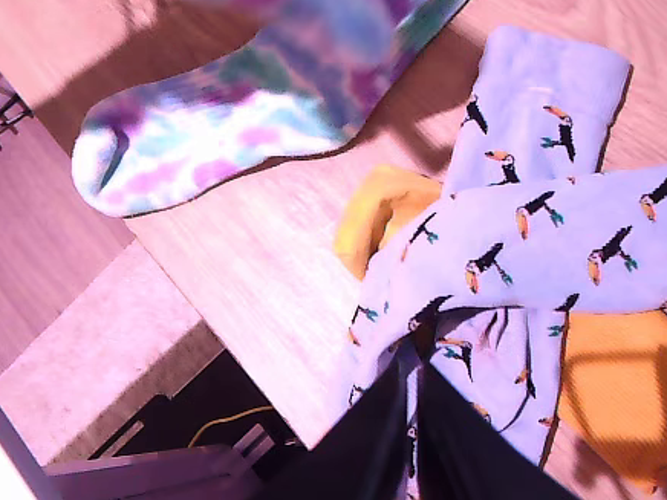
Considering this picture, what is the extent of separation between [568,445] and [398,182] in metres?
0.162

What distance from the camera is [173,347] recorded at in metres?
1.257

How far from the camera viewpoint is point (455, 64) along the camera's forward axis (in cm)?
38.9

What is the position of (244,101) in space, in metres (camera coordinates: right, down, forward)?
(-0.052, -0.086, 0.408)

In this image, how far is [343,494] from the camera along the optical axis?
0.277ft

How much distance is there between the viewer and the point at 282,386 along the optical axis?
39.4cm

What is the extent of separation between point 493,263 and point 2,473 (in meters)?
0.266

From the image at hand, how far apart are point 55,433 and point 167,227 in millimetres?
1012

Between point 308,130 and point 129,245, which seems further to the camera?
point 129,245

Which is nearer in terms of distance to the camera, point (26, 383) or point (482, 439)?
point (482, 439)

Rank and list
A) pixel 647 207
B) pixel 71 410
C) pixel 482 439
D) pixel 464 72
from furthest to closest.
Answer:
pixel 71 410, pixel 464 72, pixel 647 207, pixel 482 439

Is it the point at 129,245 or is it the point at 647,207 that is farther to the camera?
the point at 129,245

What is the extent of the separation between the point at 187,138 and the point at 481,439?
1.134ft

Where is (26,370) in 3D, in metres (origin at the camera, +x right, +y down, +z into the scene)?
(-0.553, 0.219, 1.328)

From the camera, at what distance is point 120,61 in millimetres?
449

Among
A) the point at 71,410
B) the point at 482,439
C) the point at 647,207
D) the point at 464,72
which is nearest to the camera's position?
the point at 482,439

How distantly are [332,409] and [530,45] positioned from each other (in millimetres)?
226

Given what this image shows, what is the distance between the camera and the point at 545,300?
32.4 cm

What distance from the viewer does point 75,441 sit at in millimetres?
1283

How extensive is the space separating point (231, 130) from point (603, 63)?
210mm

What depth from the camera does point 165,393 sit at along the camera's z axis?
1250 millimetres

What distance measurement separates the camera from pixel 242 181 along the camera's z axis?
16.41 inches

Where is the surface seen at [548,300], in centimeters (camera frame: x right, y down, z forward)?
(10.3, 2.4, 32.4)
